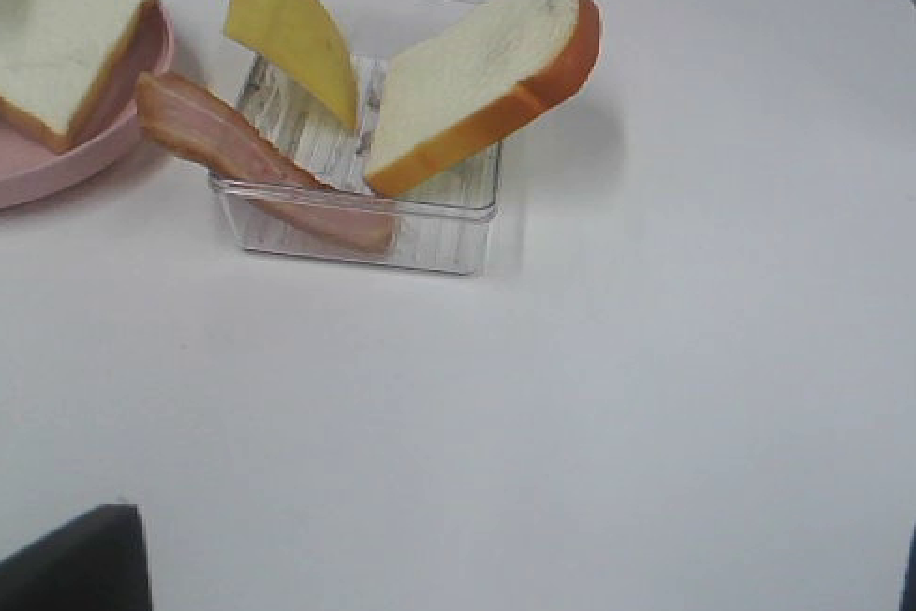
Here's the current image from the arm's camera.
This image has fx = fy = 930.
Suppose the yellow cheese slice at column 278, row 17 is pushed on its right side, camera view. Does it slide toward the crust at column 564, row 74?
No

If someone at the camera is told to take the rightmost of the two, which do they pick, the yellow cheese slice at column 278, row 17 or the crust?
The crust

